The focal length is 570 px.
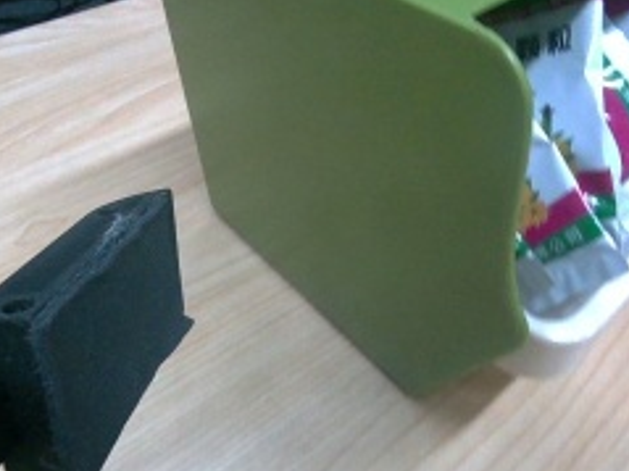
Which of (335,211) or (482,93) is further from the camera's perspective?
(335,211)

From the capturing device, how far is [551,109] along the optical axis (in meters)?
0.14

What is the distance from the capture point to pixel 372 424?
0.18m

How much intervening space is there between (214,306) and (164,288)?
0.13 metres

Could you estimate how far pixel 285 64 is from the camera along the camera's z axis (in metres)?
0.14

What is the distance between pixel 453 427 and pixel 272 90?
116mm

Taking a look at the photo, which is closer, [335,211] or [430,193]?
[430,193]

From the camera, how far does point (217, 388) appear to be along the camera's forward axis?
0.637 ft

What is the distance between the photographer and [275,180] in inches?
7.20

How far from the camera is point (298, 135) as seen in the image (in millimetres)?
156

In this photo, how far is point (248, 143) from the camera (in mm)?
184

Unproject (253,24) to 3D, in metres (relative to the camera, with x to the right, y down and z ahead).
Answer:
(-0.015, -0.054, 0.147)

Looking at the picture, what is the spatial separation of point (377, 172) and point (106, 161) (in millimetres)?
187

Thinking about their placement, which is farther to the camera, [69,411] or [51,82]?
[51,82]

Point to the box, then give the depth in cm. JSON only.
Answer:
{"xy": [335, 114], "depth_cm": 13.6}

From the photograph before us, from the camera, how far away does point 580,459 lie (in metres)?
0.17

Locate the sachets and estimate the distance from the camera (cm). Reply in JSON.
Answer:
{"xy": [582, 138], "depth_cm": 14.3}

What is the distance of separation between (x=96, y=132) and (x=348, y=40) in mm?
214

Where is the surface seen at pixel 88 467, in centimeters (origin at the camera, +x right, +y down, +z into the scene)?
(-2.8, 2.8, 7.4)
